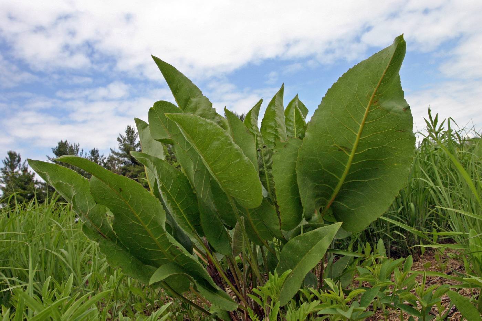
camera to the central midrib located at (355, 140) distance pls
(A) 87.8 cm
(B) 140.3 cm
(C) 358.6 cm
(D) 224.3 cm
A
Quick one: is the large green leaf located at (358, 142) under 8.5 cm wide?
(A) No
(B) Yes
A
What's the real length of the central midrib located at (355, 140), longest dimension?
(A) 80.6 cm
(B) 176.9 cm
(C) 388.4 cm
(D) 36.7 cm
D
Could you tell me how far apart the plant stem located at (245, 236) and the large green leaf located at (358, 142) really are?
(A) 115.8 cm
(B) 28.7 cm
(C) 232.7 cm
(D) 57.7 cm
B
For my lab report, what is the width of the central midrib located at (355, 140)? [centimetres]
0.7 cm.
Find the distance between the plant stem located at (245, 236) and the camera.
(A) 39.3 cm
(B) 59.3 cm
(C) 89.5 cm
C
